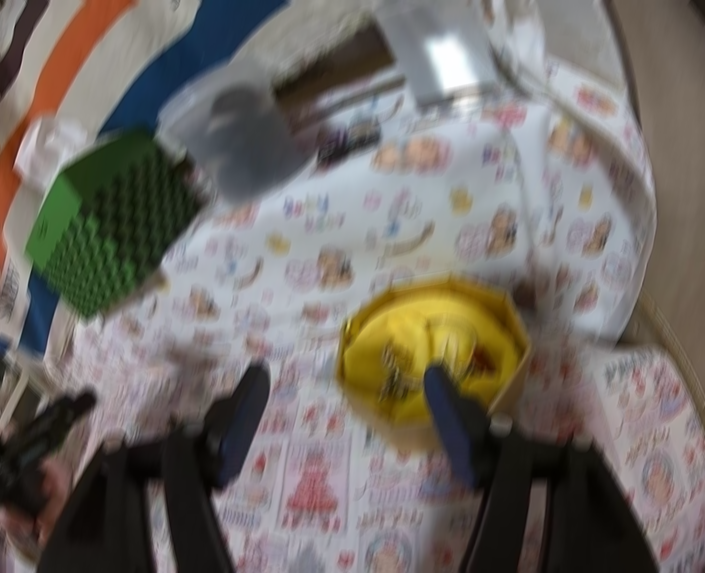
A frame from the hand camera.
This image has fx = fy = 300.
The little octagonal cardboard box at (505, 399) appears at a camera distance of 136 mm.
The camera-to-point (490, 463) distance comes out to 62 mm.
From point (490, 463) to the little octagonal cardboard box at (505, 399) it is 88 mm.
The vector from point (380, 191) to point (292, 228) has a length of 65 mm.
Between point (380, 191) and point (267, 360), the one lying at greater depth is point (267, 360).
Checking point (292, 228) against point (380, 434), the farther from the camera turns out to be point (292, 228).
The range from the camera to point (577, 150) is 138 mm.
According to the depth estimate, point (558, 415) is 142 mm from the camera.
